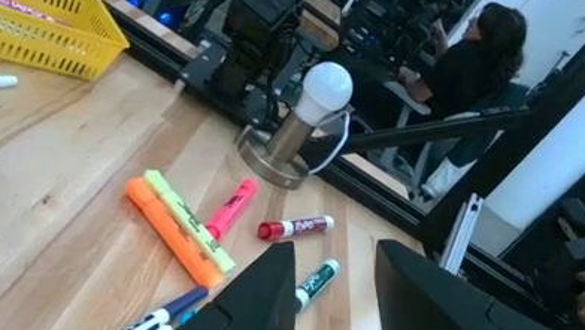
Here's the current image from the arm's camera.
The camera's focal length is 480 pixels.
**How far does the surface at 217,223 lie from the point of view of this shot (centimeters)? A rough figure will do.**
44 centimeters

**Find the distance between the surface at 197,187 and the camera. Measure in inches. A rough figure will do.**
19 inches

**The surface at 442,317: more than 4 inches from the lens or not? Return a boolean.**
False

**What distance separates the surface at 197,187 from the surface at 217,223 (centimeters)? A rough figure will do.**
6 centimeters

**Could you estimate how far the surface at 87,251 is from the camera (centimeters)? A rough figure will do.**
34 centimeters

